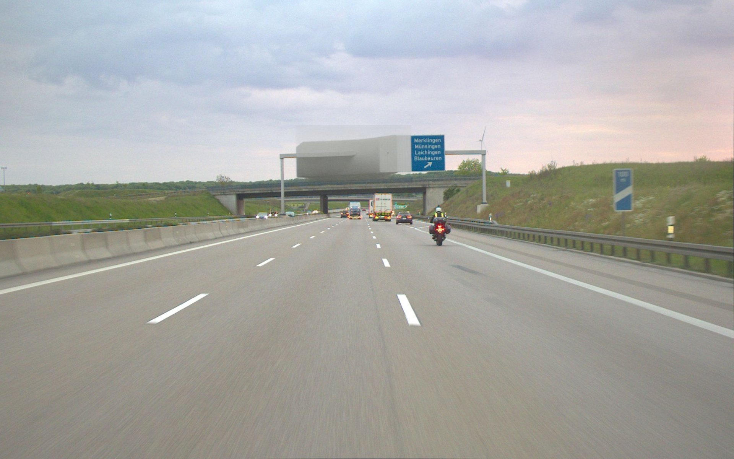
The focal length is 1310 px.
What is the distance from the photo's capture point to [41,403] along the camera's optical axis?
10.1 m

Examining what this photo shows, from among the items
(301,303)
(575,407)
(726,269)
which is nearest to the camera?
(575,407)

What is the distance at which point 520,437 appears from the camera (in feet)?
28.9

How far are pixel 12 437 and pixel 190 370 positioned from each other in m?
3.60

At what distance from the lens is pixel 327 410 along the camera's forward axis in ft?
32.7

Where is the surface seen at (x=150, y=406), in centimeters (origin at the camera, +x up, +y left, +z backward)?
(-137, 164, -1000)

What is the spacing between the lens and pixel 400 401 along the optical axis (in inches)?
407

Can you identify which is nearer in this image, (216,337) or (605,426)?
(605,426)

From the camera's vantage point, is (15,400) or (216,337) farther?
(216,337)

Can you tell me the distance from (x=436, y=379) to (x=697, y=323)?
23.0 feet

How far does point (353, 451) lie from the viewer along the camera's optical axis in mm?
8171

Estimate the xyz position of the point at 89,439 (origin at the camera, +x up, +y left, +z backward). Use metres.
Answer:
(-1.39, 1.79, -8.55)

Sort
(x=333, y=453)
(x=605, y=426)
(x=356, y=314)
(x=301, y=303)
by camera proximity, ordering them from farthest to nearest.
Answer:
(x=301, y=303) > (x=356, y=314) > (x=605, y=426) > (x=333, y=453)

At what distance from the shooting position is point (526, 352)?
1403cm

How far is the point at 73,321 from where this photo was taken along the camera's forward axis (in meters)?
17.4

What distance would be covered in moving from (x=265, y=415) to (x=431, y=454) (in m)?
1.84

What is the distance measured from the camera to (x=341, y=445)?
333 inches

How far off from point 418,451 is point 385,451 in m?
0.21

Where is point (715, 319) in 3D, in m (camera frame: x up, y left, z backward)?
(-1.32, -4.91, -18.33)

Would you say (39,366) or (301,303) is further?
(301,303)

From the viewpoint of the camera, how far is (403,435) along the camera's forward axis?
882cm

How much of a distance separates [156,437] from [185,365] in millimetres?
4017

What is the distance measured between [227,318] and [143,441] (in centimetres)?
953
